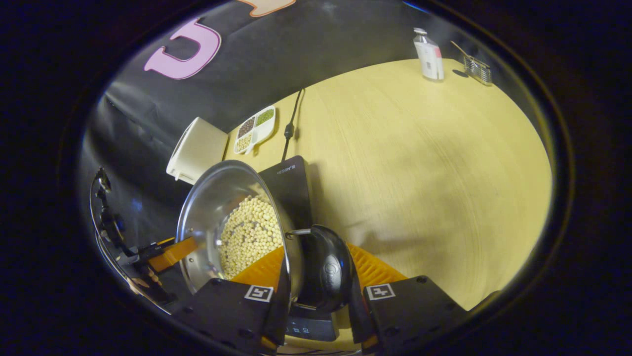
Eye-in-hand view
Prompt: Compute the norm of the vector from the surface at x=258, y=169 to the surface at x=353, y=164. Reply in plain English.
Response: It's about 21.3 centimeters.

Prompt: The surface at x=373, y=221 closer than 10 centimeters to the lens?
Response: No

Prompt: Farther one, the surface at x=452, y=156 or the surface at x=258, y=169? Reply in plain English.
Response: I think the surface at x=258, y=169.

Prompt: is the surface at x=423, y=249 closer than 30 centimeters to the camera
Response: Yes

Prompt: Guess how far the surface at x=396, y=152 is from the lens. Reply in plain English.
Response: It's roughly 22.0 centimeters from the lens.

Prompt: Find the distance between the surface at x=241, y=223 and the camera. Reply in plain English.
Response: Approximately 22.7 centimeters.

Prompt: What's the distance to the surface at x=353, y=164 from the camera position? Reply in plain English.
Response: 24.6 centimeters or so.

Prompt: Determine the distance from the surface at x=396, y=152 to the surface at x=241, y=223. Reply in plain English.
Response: Estimated: 27.5 centimeters.

